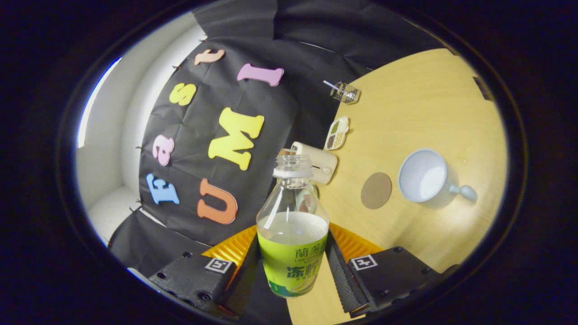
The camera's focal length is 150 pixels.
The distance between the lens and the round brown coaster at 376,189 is 300 mm.
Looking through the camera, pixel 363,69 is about 718 mm away.
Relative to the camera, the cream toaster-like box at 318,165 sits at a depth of 503 mm.
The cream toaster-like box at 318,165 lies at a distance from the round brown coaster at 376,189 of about 239 mm.
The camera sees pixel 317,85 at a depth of 729 mm.
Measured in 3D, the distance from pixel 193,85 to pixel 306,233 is 1164 mm.
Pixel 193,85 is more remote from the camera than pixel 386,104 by 318 mm.
